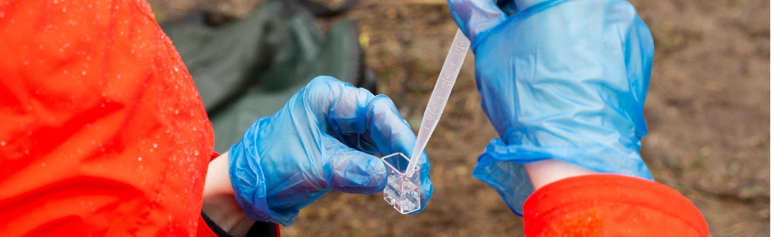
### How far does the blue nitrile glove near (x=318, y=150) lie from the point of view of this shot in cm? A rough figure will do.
51 cm.

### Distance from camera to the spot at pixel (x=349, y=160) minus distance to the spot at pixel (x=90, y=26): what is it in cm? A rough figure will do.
9 cm.

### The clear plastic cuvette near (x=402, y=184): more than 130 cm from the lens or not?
No.

